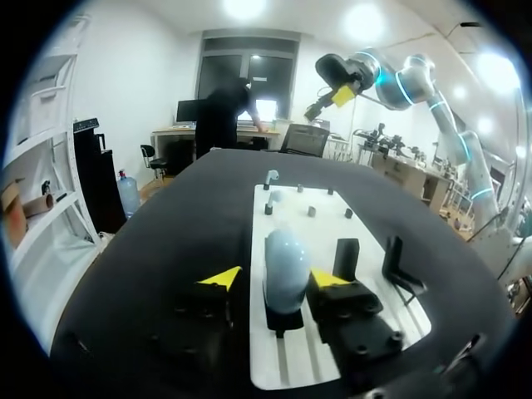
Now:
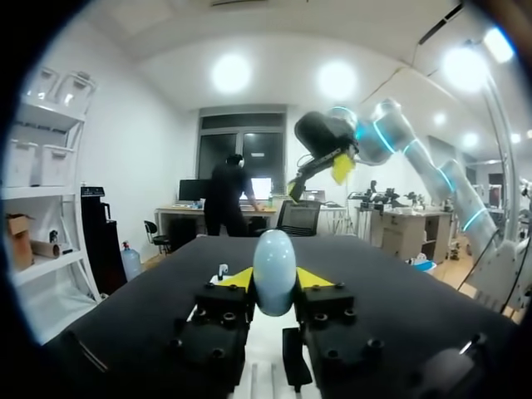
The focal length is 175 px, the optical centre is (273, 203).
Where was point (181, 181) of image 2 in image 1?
[179, 102]
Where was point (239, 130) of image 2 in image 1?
[246, 52]
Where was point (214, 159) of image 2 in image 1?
[215, 79]
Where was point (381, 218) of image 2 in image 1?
[384, 161]
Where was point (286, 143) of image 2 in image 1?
[295, 70]
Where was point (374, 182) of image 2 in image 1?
[382, 125]
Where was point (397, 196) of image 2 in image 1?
[403, 145]
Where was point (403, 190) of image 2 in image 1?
[408, 142]
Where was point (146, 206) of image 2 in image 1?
[142, 130]
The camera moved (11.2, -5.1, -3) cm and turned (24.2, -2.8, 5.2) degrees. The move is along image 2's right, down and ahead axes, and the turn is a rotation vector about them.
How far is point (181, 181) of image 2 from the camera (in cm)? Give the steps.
In image 1: (179, 102)
Lens distortion: too large to triangulate
Estimated depth ≈ 247.5 cm
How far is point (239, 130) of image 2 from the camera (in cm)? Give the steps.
In image 1: (246, 52)
Lens distortion: too large to triangulate
Estimated depth ≈ 285.1 cm
